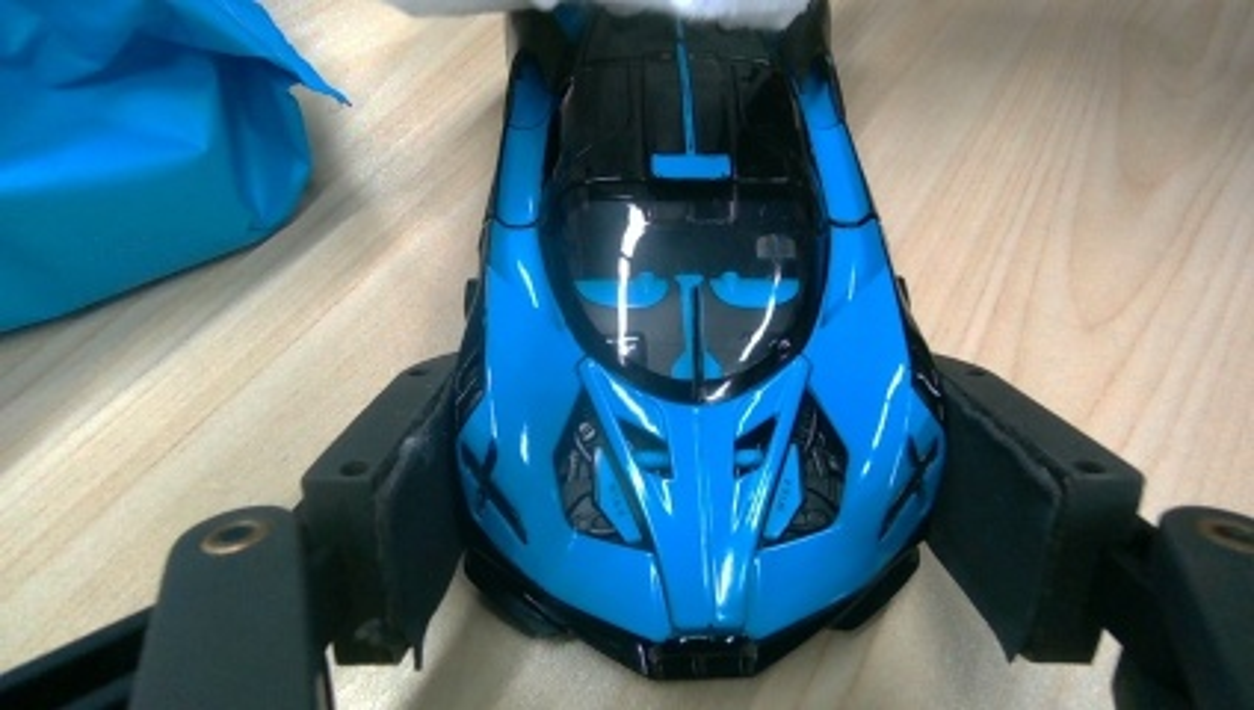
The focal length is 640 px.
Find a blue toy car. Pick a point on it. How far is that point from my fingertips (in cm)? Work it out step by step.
Where the fingertips would meet: at (682, 398), depth ≈ 11.4 cm
Blue toy car: at (699, 391), depth ≈ 8.0 cm
Forward = object depth - fingertip depth = 8.0 - 11.4 = -3.4 cm
Right of the fingertips ≈ -0.1 cm
Down from the fingertips ≈ -0.3 cm
Straight-line distance = √(forward² + right² + down²) = √((-3.4)² + (-0.1)² + (-0.3)²) = 3.4 cm
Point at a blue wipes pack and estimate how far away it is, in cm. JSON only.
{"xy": [155, 146], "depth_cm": 10.4}
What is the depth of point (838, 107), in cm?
10.4
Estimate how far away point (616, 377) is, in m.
0.081
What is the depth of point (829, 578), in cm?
7.4
